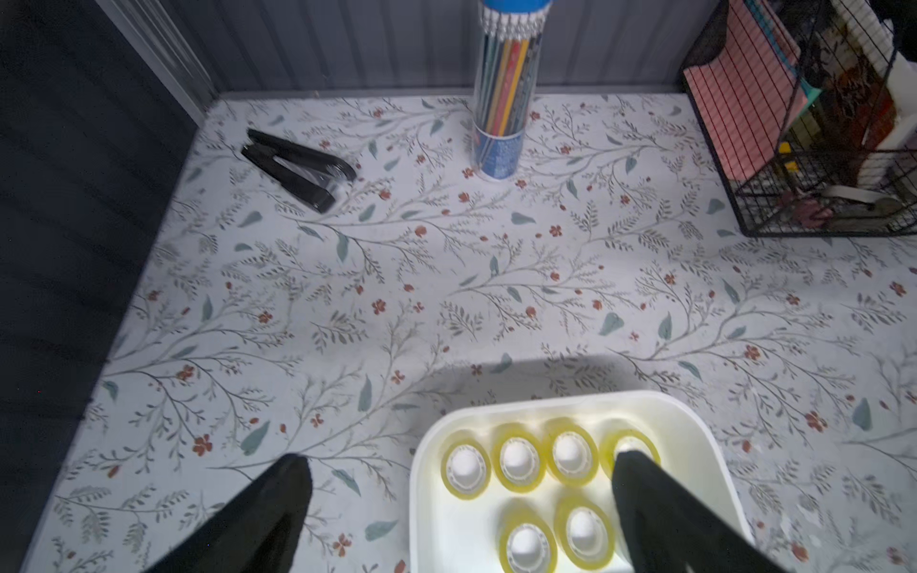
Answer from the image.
Which way, rightward or leftward in the camera's view, must the tape roll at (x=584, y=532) be slid to knock into the black stapler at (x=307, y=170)?
=> Leftward
Scanning the image column by column from right to left, which do you reach first, the tape roll or the black stapler?
=> The tape roll
Would the black stapler need a longer hook than the tape roll to pull it in to the camera?
=> Yes
Suppose the black stapler were placed in the tape roll's spot. Would it appear smaller in the camera image than it does now?
=> No
